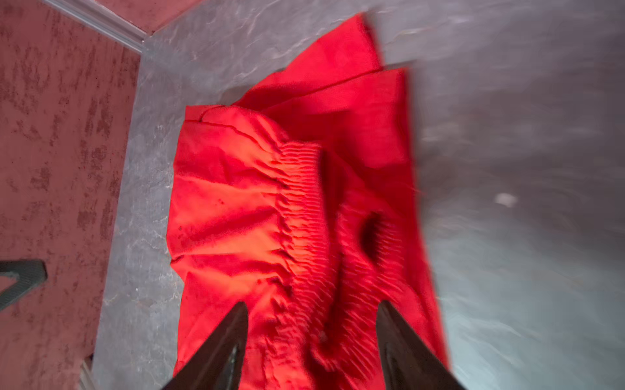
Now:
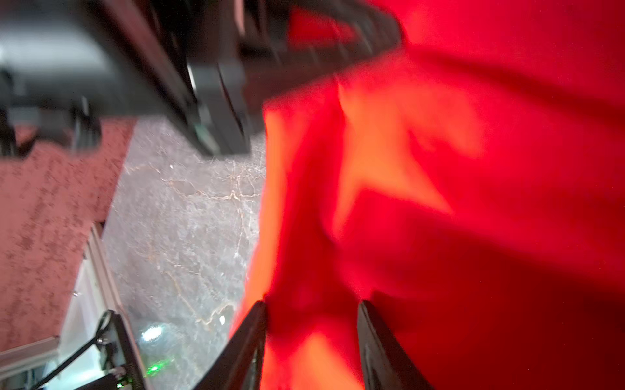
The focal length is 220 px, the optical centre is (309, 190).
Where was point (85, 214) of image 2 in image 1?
[75, 354]
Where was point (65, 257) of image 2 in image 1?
out of view
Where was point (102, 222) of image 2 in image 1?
[90, 356]
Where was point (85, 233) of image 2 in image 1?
[76, 372]
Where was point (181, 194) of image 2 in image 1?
[145, 307]
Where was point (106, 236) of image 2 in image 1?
[96, 365]
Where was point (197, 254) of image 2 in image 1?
[161, 345]
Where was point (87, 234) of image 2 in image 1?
[78, 372]
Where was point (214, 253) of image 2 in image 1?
[170, 340]
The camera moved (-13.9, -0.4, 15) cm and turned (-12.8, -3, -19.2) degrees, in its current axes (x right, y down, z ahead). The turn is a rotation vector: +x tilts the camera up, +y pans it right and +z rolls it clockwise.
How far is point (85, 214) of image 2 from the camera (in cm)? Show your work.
In image 1: (75, 354)
Lens distortion: small, but non-square pixels can throw off triangulation
Estimated depth ≈ 43.2 cm
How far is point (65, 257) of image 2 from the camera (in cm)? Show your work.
In image 1: out of view, so can't triangulate
Estimated depth ≈ 43.6 cm
